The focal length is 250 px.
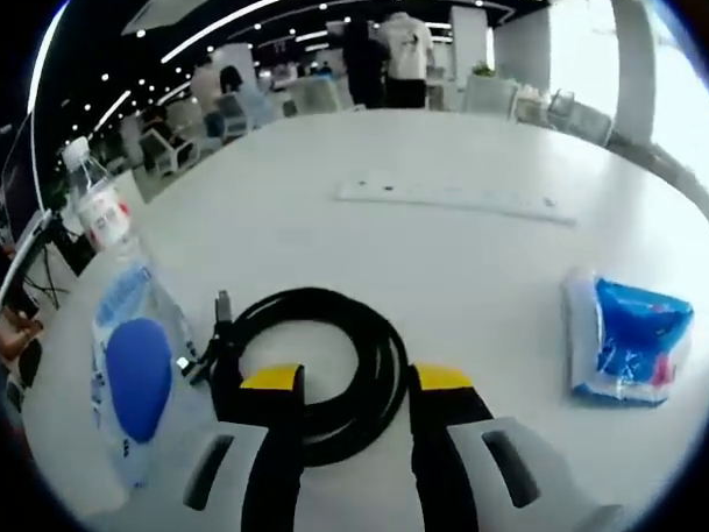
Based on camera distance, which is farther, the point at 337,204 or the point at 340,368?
the point at 337,204

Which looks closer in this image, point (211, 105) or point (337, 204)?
point (337, 204)

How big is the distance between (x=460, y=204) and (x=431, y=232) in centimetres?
6.1

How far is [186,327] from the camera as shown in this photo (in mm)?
143

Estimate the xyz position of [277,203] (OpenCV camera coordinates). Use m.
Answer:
(-0.090, -0.073, 0.272)

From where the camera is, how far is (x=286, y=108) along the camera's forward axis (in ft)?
8.443

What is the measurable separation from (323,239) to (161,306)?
15.2cm

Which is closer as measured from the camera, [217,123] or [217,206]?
[217,206]

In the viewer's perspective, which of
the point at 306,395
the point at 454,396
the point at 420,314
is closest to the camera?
the point at 454,396

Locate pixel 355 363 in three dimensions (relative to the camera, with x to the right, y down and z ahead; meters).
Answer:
(0.001, 0.054, 0.129)

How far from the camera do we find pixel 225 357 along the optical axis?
0.399 ft

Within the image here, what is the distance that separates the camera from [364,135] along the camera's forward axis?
0.445 meters

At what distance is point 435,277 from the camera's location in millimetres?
167

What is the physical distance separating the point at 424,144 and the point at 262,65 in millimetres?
3228

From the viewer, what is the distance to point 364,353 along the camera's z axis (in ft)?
0.407

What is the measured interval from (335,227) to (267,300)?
99mm

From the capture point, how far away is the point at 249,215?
0.851ft

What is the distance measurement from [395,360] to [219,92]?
3.195 meters

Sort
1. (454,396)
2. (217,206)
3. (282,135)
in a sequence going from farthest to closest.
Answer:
(282,135) > (217,206) > (454,396)

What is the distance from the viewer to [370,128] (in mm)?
488

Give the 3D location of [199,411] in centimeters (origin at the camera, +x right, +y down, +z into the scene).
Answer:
(-9.1, 8.7, 10.6)

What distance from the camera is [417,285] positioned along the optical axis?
0.536ft

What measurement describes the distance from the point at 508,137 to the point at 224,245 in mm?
577
